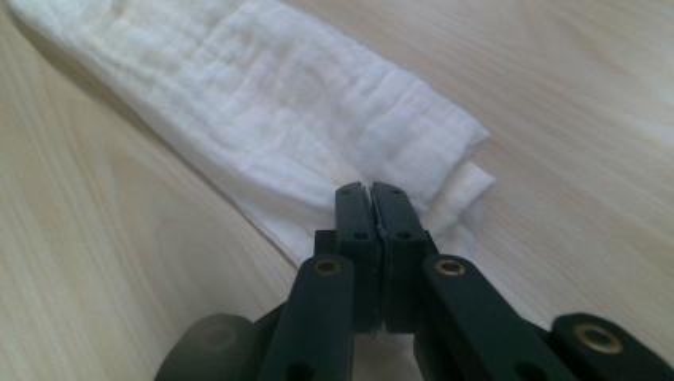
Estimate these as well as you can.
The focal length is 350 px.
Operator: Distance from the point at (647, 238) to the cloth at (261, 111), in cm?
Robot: 14.2 cm.
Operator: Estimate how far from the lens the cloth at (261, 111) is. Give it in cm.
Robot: 13.7 cm.
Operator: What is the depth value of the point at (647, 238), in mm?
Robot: 112 mm.
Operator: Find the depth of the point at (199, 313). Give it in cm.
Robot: 11.2 cm.
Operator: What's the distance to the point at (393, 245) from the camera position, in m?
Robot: 0.075 m.
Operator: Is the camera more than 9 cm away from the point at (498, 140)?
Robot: Yes.
